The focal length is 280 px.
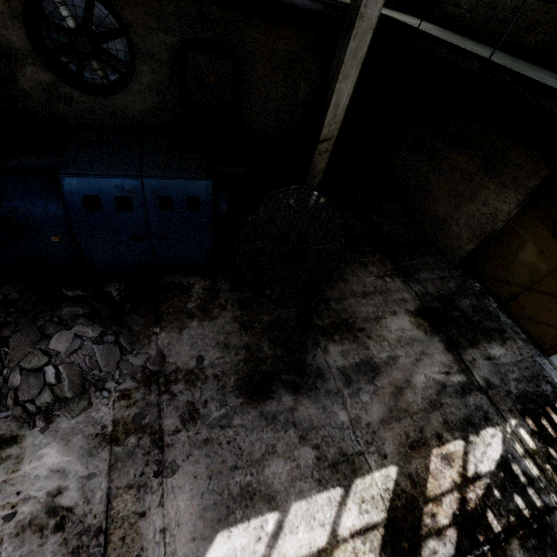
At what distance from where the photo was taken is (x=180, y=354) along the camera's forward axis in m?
4.46

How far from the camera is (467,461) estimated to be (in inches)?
170

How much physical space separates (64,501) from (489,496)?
560 cm

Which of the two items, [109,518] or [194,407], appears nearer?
[109,518]

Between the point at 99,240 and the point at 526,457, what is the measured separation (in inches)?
305

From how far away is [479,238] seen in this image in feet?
22.6

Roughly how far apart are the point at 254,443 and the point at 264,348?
1443 mm

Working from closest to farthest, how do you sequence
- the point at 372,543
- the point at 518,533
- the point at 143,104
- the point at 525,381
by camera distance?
the point at 372,543, the point at 518,533, the point at 525,381, the point at 143,104

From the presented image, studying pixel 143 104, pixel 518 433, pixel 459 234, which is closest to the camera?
pixel 518 433

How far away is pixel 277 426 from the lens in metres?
4.08

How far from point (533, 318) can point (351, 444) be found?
17.5 feet

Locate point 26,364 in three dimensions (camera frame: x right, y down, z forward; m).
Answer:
(-3.29, 1.12, 3.63)

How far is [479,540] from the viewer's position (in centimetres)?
370

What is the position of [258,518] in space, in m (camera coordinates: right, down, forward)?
(-0.24, 2.91, 3.38)

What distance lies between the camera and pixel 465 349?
5.75 m

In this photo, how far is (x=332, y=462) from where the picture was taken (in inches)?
155

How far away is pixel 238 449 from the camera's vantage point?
150 inches

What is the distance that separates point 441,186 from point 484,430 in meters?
6.03

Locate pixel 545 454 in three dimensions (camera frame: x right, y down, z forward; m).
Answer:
(4.45, 2.94, 4.65)

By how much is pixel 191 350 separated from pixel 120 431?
1379 millimetres

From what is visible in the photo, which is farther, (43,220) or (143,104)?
(143,104)

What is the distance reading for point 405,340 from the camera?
5.57 meters

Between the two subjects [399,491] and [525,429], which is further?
[525,429]
